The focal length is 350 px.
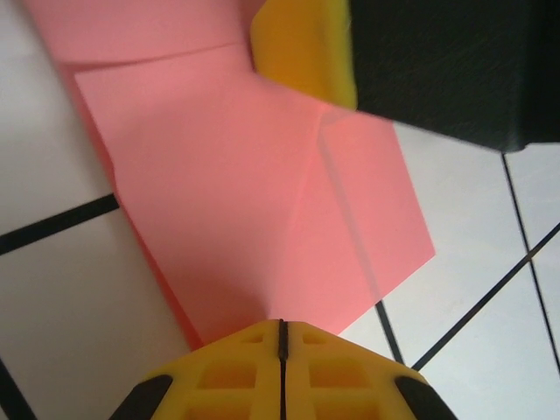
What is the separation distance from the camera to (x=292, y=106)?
0.109 meters

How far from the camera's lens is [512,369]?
0.165 metres

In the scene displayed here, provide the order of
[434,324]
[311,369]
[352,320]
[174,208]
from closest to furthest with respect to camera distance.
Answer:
[311,369], [174,208], [352,320], [434,324]

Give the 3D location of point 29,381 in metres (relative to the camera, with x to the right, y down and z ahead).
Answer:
(-0.054, 0.037, 0.075)

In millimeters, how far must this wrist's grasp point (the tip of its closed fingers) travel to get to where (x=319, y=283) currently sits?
25

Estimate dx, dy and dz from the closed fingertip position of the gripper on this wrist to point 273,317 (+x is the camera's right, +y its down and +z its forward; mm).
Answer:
(-3, -2, 11)

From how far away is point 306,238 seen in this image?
0.364 feet

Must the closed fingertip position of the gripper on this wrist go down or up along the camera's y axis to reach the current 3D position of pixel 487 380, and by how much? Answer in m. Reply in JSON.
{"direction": "down", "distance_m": 0.042}

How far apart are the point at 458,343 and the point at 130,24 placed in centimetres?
16.5

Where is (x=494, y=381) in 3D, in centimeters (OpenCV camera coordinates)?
(10.0, 7.9, 15.8)

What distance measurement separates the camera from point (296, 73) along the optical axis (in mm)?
85

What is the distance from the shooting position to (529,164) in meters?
0.177

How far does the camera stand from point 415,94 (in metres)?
0.069

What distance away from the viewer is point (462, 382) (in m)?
0.147

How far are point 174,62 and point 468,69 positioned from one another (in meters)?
0.070

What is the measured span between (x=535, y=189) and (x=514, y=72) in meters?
0.152

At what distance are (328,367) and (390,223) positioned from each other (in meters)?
0.071

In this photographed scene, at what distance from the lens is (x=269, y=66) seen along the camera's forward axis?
0.309 ft

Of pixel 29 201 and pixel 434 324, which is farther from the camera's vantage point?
pixel 434 324

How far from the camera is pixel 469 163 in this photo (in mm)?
152

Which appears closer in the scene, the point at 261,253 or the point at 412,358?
the point at 261,253

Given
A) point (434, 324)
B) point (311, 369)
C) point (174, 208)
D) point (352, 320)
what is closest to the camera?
point (311, 369)

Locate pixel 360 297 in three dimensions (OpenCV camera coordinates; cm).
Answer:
(2.9, 3.0, 12.1)

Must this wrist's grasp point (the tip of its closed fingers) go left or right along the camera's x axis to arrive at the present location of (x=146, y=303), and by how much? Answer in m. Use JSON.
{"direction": "left", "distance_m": 0.035}

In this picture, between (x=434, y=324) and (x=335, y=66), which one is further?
(x=434, y=324)

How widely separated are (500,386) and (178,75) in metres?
0.189
